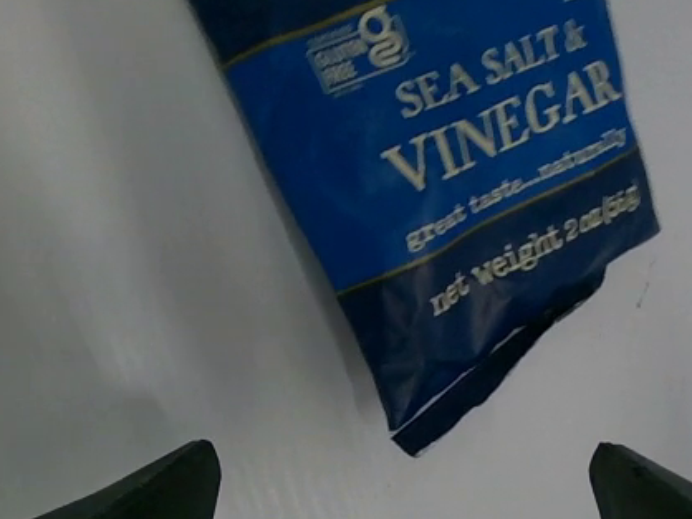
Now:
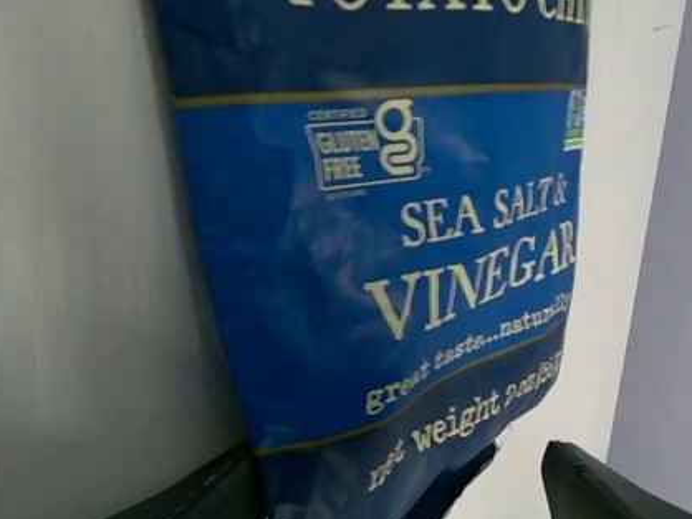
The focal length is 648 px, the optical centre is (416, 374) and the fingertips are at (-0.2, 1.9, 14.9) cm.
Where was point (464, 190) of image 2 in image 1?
[452, 60]
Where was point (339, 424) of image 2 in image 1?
[390, 262]
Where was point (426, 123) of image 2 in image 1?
[403, 17]
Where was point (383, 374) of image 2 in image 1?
[415, 219]
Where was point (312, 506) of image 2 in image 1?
[388, 332]
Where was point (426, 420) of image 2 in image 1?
[483, 258]
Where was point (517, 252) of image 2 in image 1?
[531, 100]
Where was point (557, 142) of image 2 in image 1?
out of view
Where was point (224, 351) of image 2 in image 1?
[300, 227]
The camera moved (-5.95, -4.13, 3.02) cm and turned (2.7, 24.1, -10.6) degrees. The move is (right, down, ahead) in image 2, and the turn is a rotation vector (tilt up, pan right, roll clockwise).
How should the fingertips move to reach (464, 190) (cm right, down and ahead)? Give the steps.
Same point in image 1: (452, 60)
Lens distortion: small
Without the rotation = (452, 60) rotated by (-2.7, -24.1, 10.6) degrees = (231, 69)
Shift in x = 231 - 464 = -233 px
Pixels from centre = 231 - 416 = -185 px
Depth = (focal length × move right - pixels from centre × move ahead) / shift = (648 × (-5.95) - (-185) × 3.02) / (-233) = (-3855.6 - (-558.7)) / (-233) = -3296.9 / (-233) = 14.1 cm
Right of the camera = (x - centre x) × depth / focal length = (464 - 416) × 14.1 / 648 = 1.0 cm
Down from the camera = (y - centre y) × depth / focal length = (190 - 374) × 14.1 / 648 = -4.0 cm
Offset = (right, down, depth) - fingertips = (1.0, -4.0, 14.1) - (-0.2, 1.9, 14.9) = (1.2, -5.9, -0.8) cm
Between the fingers? no
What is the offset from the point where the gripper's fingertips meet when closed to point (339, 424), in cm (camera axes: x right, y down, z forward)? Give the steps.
Same point in image 1: (390, 262)
Lens distortion: small
Without the rotation = (390, 262) rotated by (-2.7, -24.1, 10.6) degrees = (119, 253)
Shift in x = 119 - 339 = -220 px
Pixels from centre = 119 - 416 = -297 px
Depth = (focal length × move right - pixels from centre × move ahead) / shift = (648 × (-5.95) - (-297) × 3.02) / (-220) = (-3855.6 - (-896.94)) / (-220) = -2958.66 / (-220) = 13.4 cm
Right of the camera = (x - centre x) × depth / focal length = (339 - 416) × 13.4 / 648 = -1.6 cm
Down from the camera = (y - centre y) × depth / focal length = (424 - 374) × 13.4 / 648 = 1.0 cm
Offset = (right, down, depth) - fingertips = (-1.6, 1.0, 13.4) - (-0.2, 1.9, 14.9) = (-1.4, -0.9, -1.5) cm
Between the fingers? maybe
